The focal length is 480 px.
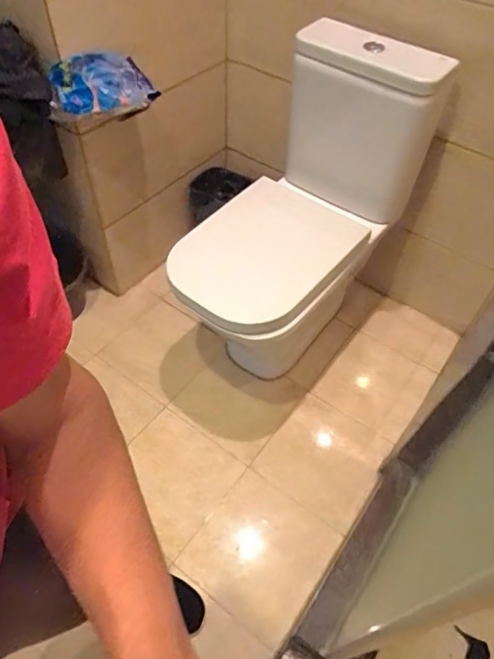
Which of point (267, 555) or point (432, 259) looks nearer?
point (267, 555)

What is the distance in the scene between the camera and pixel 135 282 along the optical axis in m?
1.363

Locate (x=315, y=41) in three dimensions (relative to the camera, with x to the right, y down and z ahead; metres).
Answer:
(0.123, -0.520, 0.862)

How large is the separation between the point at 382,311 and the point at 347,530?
551 mm

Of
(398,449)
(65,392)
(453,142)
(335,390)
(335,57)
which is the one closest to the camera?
(65,392)

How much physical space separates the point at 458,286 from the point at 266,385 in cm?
51.8

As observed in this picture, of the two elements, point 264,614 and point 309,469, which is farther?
point 309,469

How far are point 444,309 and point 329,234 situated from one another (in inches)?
14.92

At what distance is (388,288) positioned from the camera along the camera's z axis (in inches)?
49.70

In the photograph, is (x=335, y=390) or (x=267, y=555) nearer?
(x=267, y=555)

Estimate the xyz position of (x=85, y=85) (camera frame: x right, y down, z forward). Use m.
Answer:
(-0.308, -0.465, 0.909)

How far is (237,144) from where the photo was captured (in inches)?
49.81

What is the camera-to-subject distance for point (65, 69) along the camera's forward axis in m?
0.896

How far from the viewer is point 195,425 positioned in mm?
1115

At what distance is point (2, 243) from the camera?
0.669 feet

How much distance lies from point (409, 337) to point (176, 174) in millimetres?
706

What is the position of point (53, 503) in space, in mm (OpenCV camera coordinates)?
(-116, 104, 285)

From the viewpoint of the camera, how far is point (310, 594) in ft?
2.987

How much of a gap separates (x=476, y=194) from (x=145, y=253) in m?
0.843

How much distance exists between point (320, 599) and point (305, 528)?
14.1 centimetres

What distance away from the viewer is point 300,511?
1.024m

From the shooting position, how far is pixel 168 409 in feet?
3.706

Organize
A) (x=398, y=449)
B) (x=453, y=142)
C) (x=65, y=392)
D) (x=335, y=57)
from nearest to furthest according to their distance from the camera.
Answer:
(x=65, y=392)
(x=335, y=57)
(x=453, y=142)
(x=398, y=449)
